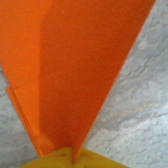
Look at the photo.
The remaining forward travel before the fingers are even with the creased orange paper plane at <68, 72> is 2.1 centimetres.
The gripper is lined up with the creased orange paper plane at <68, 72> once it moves 0.3 centimetres to the left and 4.5 centimetres up.
